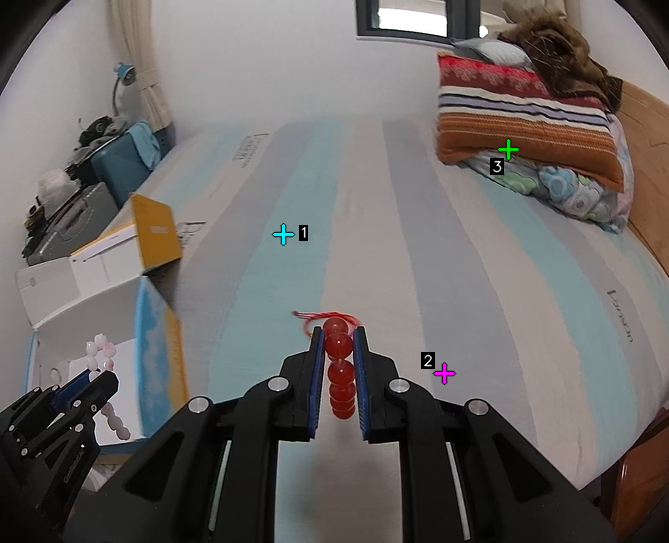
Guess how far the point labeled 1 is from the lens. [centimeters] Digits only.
53
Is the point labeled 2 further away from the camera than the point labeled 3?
No
